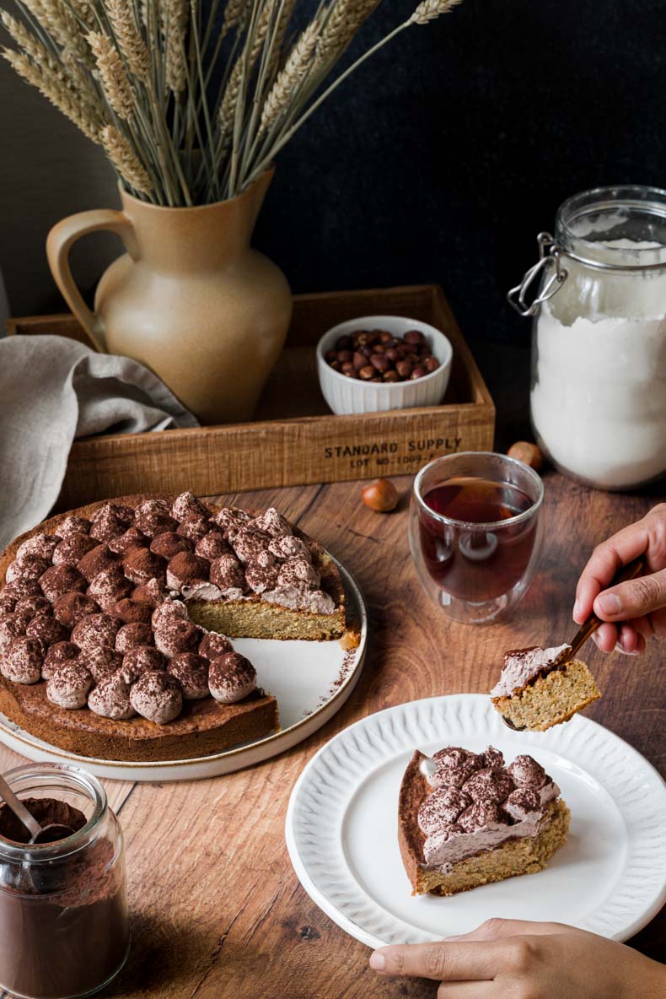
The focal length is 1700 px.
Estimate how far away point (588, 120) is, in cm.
131.8
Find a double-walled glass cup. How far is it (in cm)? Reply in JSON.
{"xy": [475, 533], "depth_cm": 110.0}
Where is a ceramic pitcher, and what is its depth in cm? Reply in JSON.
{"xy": [185, 299], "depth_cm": 121.5}
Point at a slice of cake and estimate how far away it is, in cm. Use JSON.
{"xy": [476, 820], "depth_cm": 94.7}
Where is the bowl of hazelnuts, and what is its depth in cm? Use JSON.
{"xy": [383, 364], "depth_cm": 125.1}
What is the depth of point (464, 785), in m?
0.97
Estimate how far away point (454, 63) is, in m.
1.33
